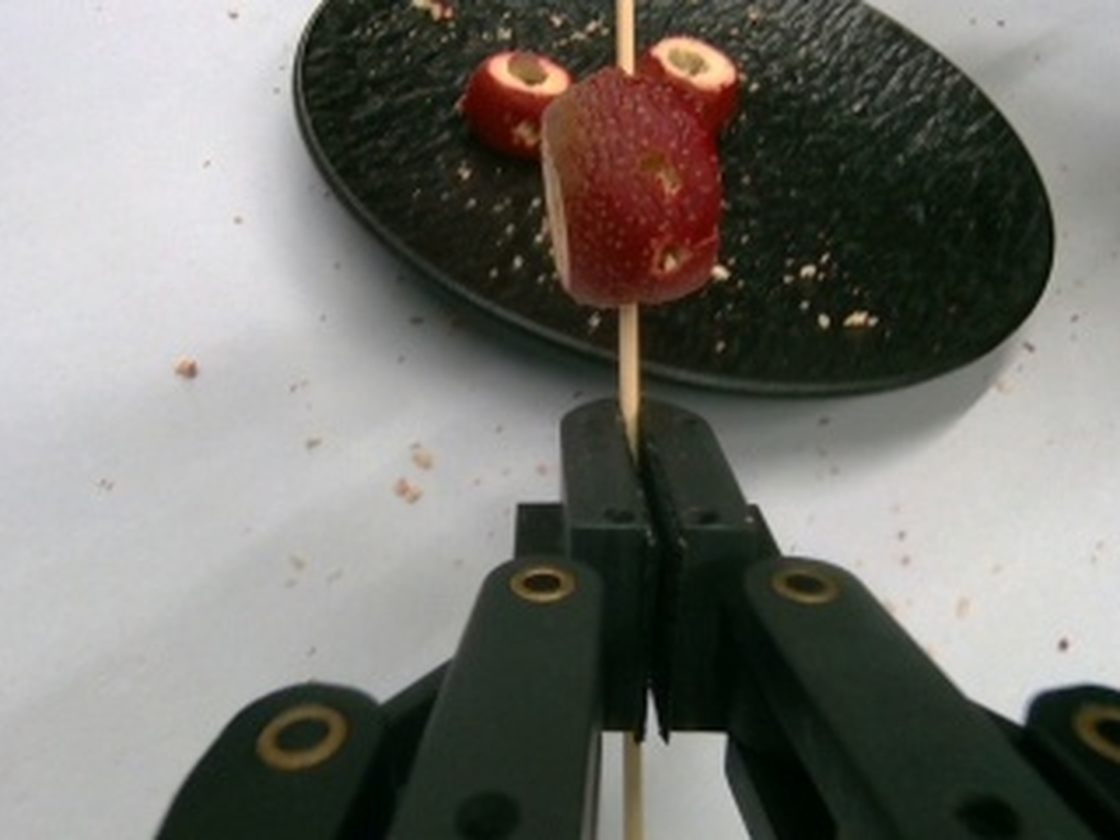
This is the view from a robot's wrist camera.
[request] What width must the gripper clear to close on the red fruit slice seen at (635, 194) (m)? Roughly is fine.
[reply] 0.02 meters
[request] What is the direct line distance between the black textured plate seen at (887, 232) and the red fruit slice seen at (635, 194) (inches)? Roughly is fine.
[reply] 6 inches
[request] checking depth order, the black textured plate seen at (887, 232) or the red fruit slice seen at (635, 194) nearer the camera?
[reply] the red fruit slice
